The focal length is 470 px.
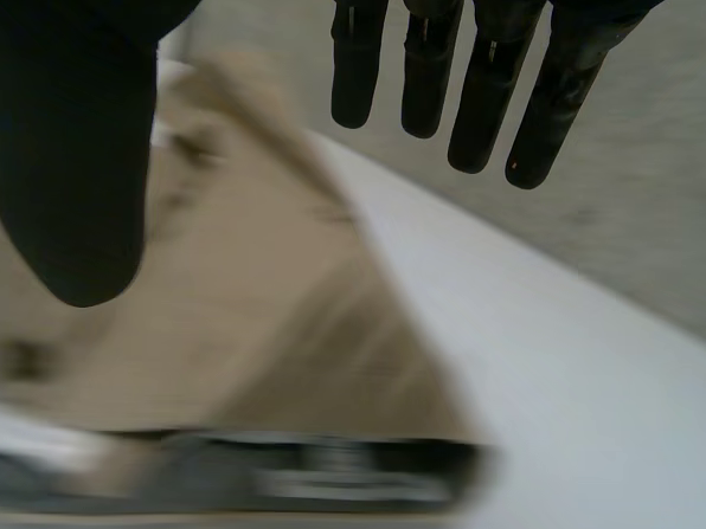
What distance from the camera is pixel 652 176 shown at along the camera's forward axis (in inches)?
22.08

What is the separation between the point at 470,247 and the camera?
59.2cm

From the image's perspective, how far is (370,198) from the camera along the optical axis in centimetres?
62.3

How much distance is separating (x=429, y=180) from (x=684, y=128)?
12.54 inches

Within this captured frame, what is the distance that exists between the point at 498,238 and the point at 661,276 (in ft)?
0.664

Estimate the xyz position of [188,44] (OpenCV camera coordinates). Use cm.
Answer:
(-31.6, -42.5, 88.2)

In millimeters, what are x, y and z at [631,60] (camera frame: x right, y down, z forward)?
(326, -238, 541)

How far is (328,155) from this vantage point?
2.321 ft

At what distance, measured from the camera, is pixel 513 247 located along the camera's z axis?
638 millimetres

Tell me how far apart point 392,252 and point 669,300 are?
0.364 metres

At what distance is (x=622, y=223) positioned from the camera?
1.937 ft

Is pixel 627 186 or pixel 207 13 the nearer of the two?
pixel 627 186

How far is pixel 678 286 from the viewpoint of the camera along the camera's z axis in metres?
0.578

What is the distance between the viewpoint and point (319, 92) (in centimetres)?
76.6

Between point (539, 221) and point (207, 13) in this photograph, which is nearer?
point (539, 221)

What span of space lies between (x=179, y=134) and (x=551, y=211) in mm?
480

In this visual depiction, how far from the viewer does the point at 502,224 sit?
0.668 m

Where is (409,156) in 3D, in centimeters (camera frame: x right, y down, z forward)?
(8.6, -16.5, 71.5)

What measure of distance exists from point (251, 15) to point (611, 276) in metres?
0.706

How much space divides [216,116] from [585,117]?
450 mm

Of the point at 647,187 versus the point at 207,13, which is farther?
the point at 207,13
